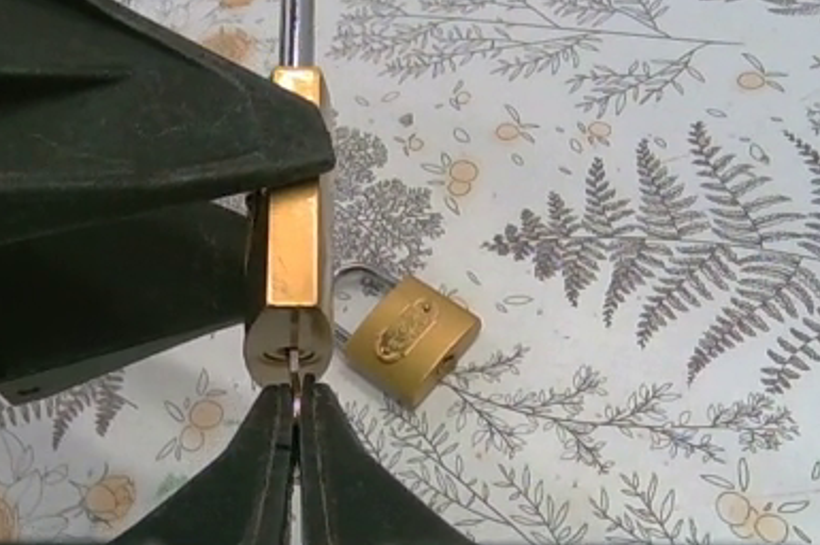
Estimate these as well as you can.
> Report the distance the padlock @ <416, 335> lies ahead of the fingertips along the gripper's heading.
Close to 8.6 cm.
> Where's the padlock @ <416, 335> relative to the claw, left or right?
Pretty sure it's right.
